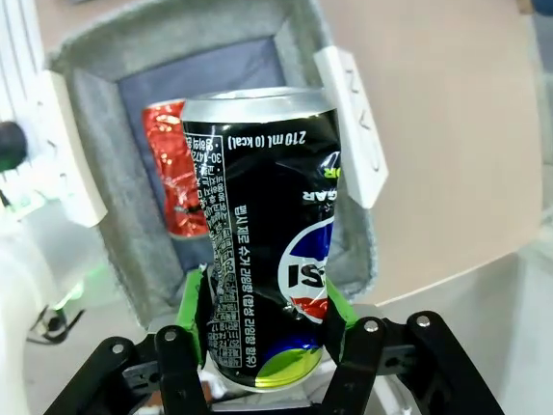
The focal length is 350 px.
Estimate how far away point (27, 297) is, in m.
0.324
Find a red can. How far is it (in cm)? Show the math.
Position in the image: (172, 171)
Opposite edges: (161, 102), (187, 238)
Apparent size = sqrt((187 - 161)^2 + (238 - 102)^2) = 138 px
Real size ≈ 12.4 cm
Distance = focal length * real size / apparent size = 350 * 12.4 / 138 = 31.4 cm
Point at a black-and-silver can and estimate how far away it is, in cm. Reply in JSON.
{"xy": [264, 259], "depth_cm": 10.8}
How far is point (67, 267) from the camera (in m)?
0.434
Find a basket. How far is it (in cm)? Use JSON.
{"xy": [120, 152], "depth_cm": 33.0}
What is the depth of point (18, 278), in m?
0.321
